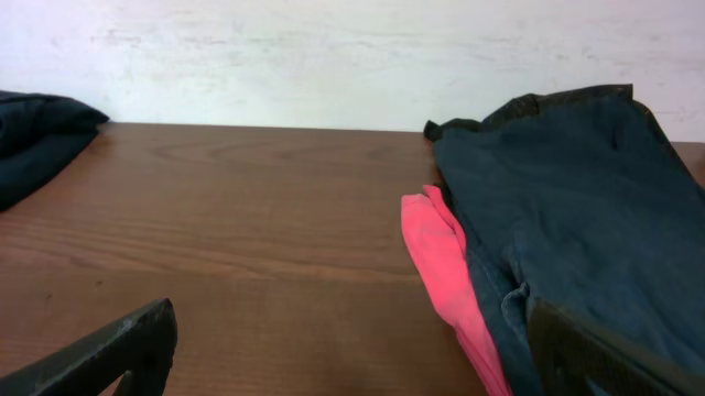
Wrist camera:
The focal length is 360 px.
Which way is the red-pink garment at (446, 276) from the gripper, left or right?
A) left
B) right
B
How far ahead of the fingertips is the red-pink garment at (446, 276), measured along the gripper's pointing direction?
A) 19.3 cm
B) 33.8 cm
A
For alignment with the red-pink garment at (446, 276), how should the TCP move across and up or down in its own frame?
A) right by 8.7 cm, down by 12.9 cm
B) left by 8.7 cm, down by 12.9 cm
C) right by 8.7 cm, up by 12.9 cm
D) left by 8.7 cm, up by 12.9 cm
A
